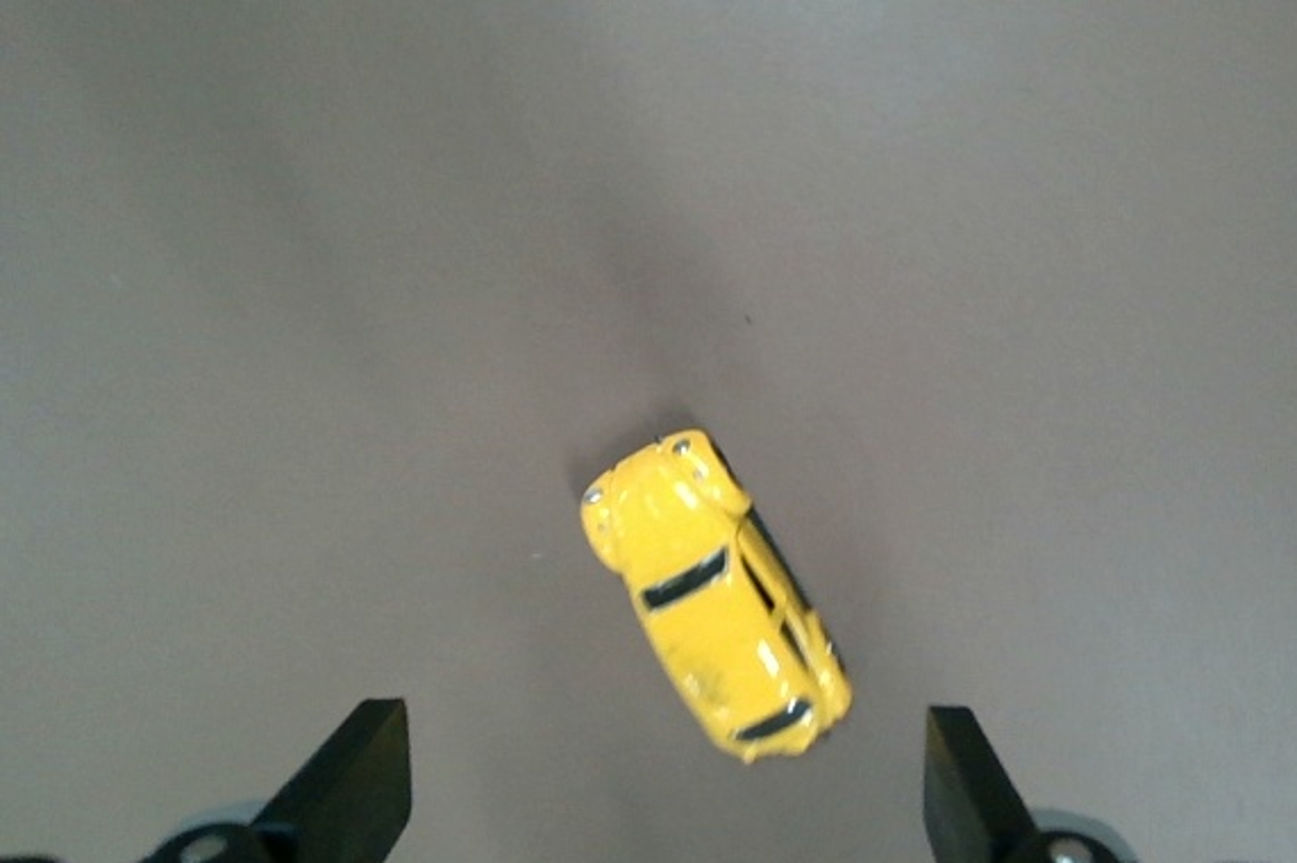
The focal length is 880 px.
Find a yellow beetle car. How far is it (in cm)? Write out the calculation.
Location: (730, 621)
Endpoints: (632, 457), (805, 747)
Size in pixels = sqrt((805 - 632)^2 + (747 - 457)^2) = 338 px
Actual size: about 10.0 cm
Distance from the camera = focal length * actual size / size in pixels = 880 * 10.0 / 338 = 26.0 cm
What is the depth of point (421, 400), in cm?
28.0
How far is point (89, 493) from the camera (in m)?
0.295
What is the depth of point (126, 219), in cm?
28.2
